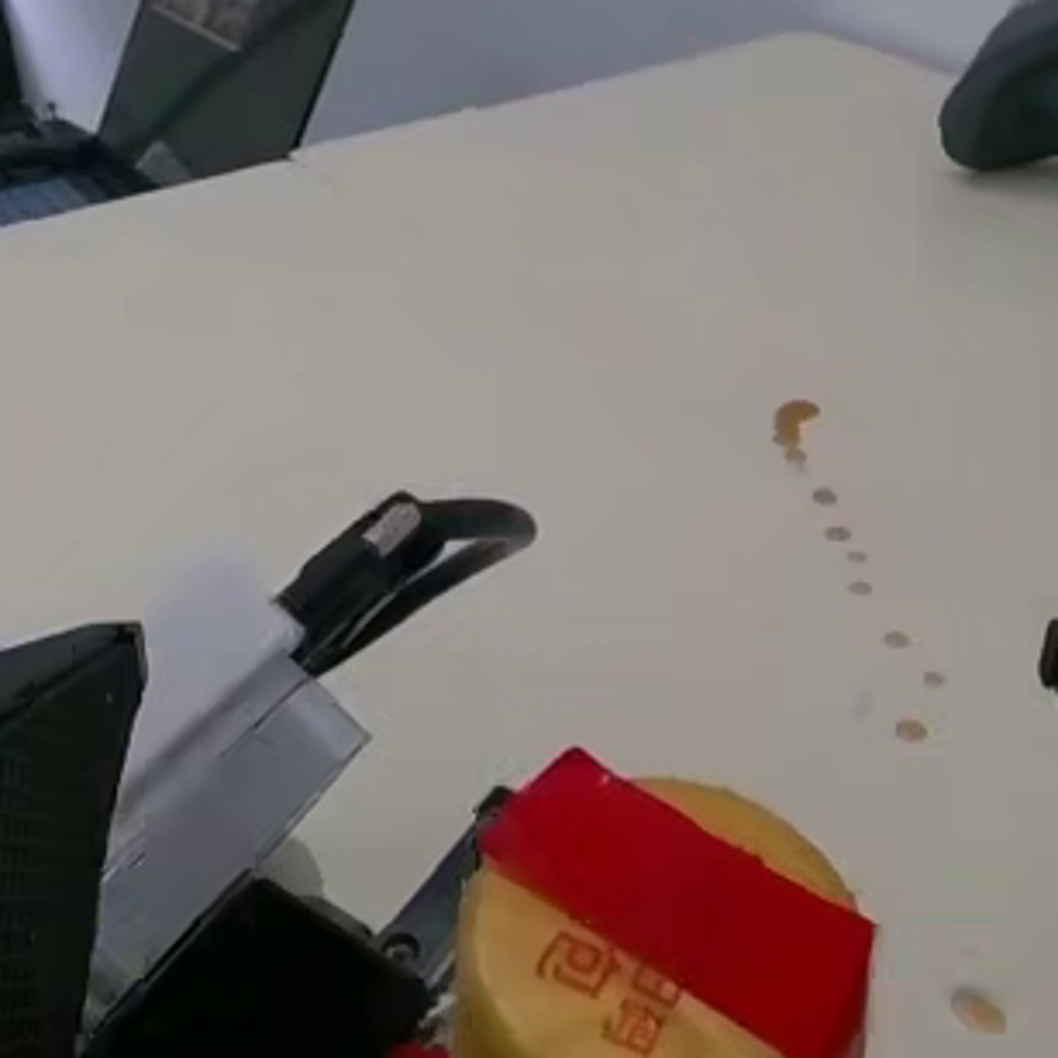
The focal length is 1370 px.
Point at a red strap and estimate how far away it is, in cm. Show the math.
Pixel: (687, 901)
Edge pixels: (521, 791), (863, 1012)
Span in the image = √((863 − 521)² + (1012 − 791)²) = 407 px
Real span ≈ 2.9 cm
Distance = focal length × real span / span in the image = 1370 × 2.9 / 407 = 9.8 cm
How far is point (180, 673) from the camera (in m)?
0.165
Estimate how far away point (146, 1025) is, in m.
0.164
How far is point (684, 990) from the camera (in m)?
0.094
